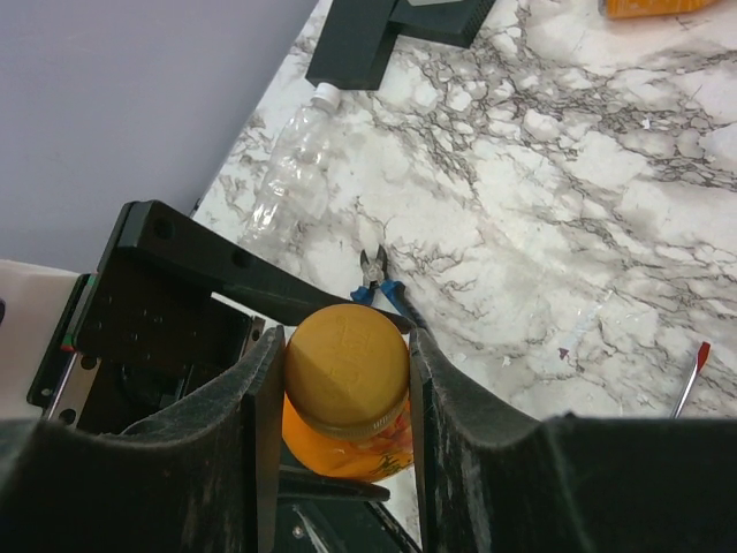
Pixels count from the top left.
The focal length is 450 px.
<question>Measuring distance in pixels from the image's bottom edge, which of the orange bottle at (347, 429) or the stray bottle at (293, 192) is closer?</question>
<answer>the orange bottle</answer>
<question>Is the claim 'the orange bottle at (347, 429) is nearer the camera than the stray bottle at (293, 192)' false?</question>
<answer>no</answer>
